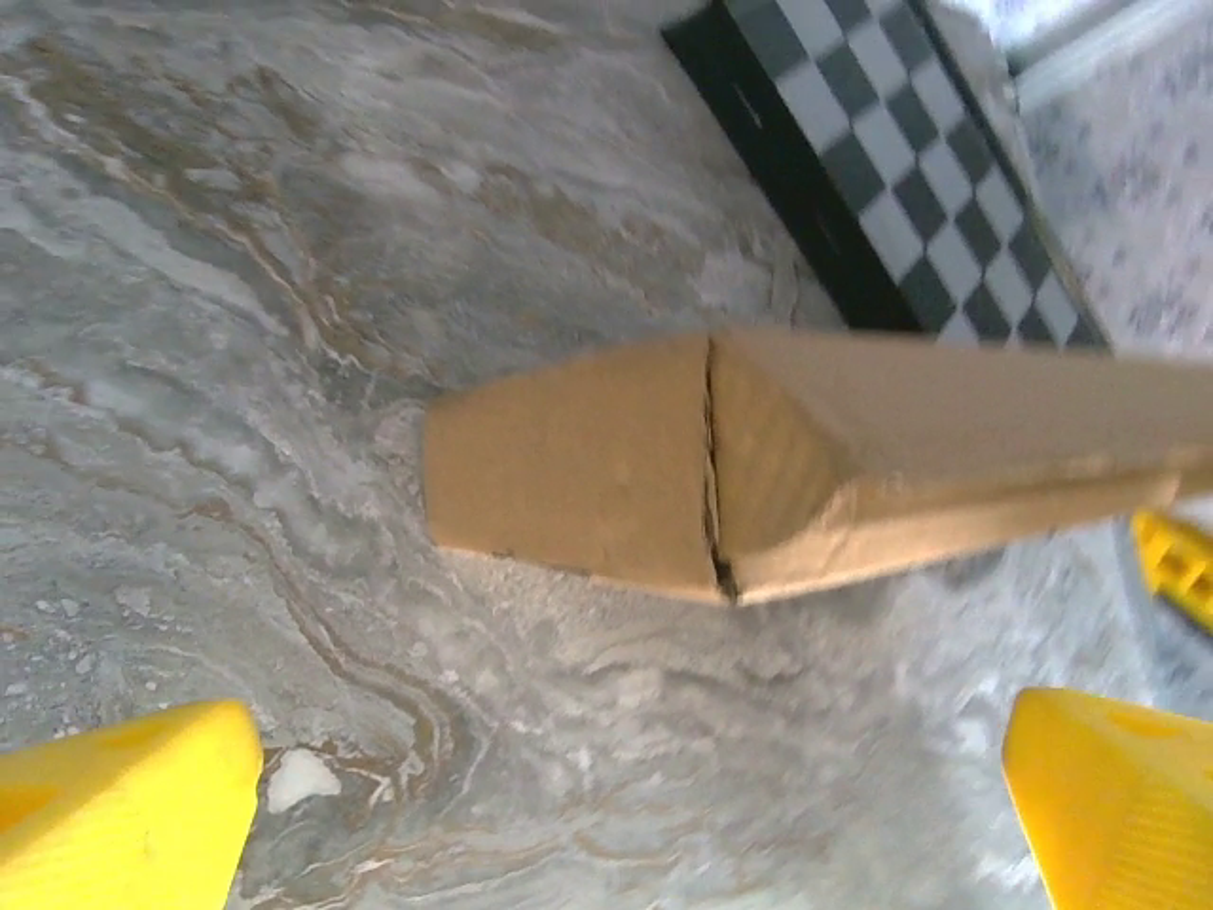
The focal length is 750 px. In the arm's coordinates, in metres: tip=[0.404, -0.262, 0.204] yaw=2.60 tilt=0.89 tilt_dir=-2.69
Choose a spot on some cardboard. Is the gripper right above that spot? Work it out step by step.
Cardboard: pixel (751, 465)
Going straight down, the gripper lands at: (315, 687)
Offset right in the picture ≈ 0.040 m
Offset up in the picture ≈ 0.044 m
Picture right, in the arm's axes = (cos(yaw), sin(yaw)) = (cos(2.60), sin(2.60)) = (-0.857, 0.516)
Picture up, in the arm's axes = (-sin(yaw), cos(yaw)) = (-0.516, -0.857)
Move = offset right × picture right + offset up × picture up = 0.040 × (-0.857, 0.516) + 0.044 × (-0.516, -0.857) = (-0.057, -0.017) m
New position = tip + move = (0.404, -0.262) + (-0.057, -0.017) = (0.347, -0.279) m
Distance to move = √((-0.057)² + (-0.017)²) = 0.059 m
Lined up (within 0.02 m)? 0.059 ≥ 0.02, so no
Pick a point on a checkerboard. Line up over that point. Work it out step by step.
Checkerboard: pixel (857, 67)
Going straight down, the gripper lands at: (315, 687)
Offset right in the picture ≈ 0.243 m
Offset up in the picture ≈ 0.325 m
Picture right, in the arm's axes = (cos(yaw), sin(yaw)) = (cos(2.60), sin(2.60)) = (-0.857, 0.516)
Picture up, in the arm's axes = (-sin(yaw), cos(yaw)) = (-0.516, -0.857)
Move = offset right × picture right + offset up × picture up = 0.243 × (-0.857, 0.516) + 0.325 × (-0.516, -0.857) = (-0.376, -0.153) m
New position = tip + move = (0.404, -0.262) + (-0.376, -0.153) = (0.028, -0.415) m
Distance to move = √((-0.376)² + (-0.153)²) = 0.406 m
Lined up to begin with (within 0.02 m)? 0.406 ≥ 0.02, so no
